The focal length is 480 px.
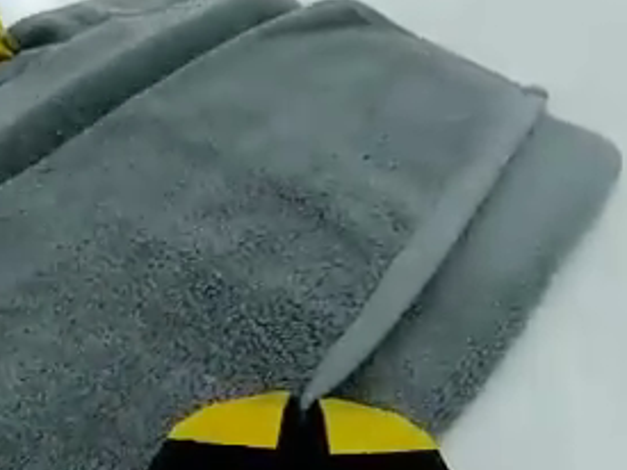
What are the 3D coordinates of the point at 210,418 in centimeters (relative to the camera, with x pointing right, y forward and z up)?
(-2.1, 9.6, -4.0)

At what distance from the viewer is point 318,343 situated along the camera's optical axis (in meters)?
0.131

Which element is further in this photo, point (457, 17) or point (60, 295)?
point (457, 17)

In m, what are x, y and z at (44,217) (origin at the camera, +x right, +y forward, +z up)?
(-0.100, 0.159, 0.004)

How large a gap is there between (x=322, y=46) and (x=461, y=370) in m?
0.166

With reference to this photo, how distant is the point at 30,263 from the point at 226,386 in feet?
0.274

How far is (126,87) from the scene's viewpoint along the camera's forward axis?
21.1 centimetres

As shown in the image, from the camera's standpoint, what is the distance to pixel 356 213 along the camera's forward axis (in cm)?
16.0

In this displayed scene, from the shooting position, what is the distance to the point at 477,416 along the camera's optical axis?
0.127m

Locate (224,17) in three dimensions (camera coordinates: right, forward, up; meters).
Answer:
(-0.046, 0.227, 0.112)

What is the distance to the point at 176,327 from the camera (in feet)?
0.439

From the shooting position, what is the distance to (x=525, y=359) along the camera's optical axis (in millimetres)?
137

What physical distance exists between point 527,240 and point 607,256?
3.8cm

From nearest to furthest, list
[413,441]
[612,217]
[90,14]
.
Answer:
[413,441] → [612,217] → [90,14]

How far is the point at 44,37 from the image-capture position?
27.4cm

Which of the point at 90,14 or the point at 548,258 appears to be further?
the point at 90,14

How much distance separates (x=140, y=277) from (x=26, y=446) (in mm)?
65

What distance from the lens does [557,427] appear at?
0.122m

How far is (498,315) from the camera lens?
14.0cm

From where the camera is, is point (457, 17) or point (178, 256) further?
point (457, 17)

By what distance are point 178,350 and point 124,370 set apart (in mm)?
17

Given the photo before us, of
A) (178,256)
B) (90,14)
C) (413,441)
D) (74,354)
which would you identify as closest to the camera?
(413,441)

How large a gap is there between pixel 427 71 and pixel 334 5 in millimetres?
69
